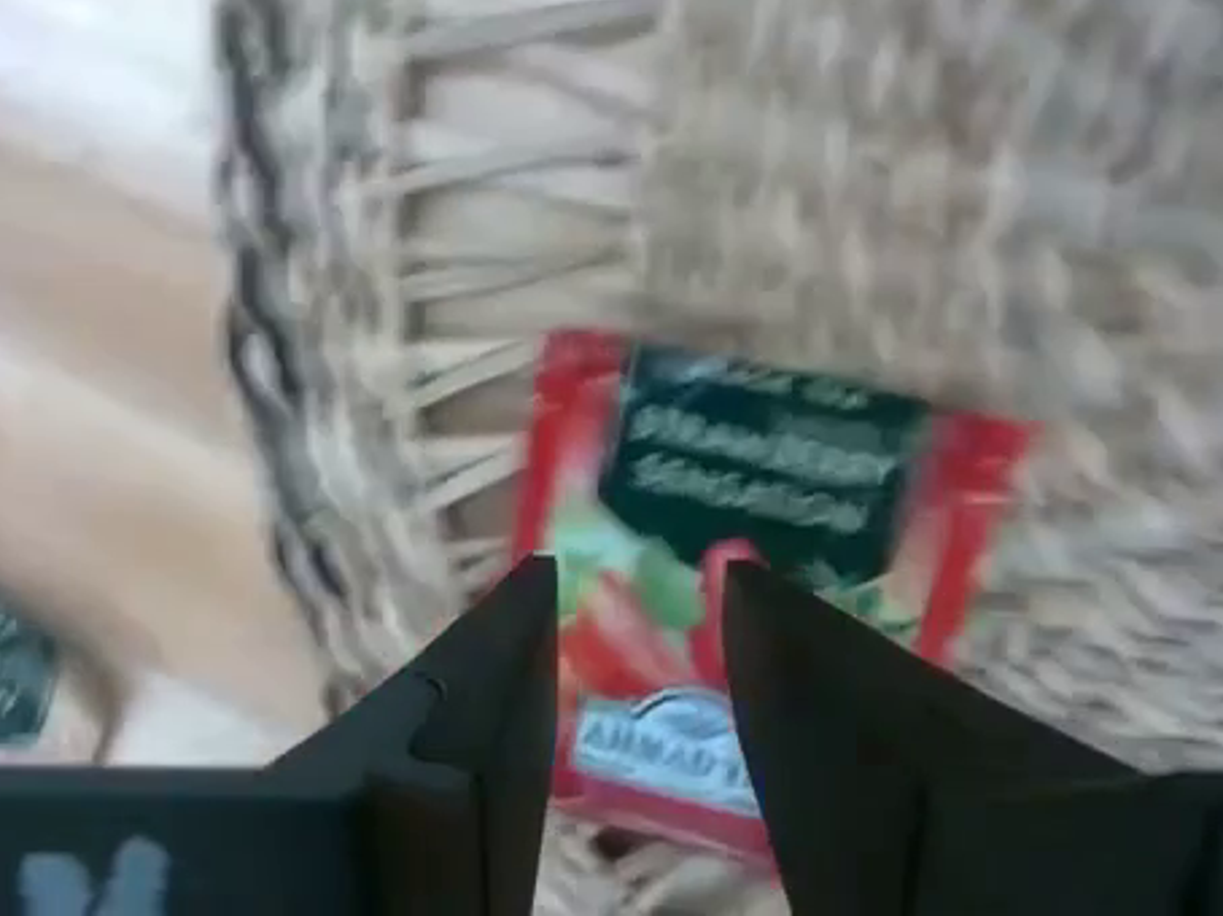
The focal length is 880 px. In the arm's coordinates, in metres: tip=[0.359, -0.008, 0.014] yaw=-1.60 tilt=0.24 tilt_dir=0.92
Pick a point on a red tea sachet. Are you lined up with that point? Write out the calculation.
Red tea sachet: at (798, 486)
Spot straight below the gripper: (653, 550)
Error right in the picture ≈ 0.019 m
Error up in the picture ≈ 0.010 m
Picture right, in the arm's axes = (cos(yaw), sin(yaw)) = (cos(-1.60), sin(-1.60)) = (-0.029, -1.000)
Picture up, in the arm's axes = (-sin(yaw), cos(yaw)) = (1.000, -0.029)
Move = error right × picture right + error up × picture up = 0.019 × (-0.029, -1.000) + 0.010 × (1.000, -0.029) = (0.009, -0.019) m
New position = tip + move = (0.359, -0.008) + (0.009, -0.019) = (0.368, -0.027) m
Distance to move = √(0.009² + (-0.019)²) = 0.021 m
Lined up (within 0.02 m)? 0.021 ≥ 0.02, so no
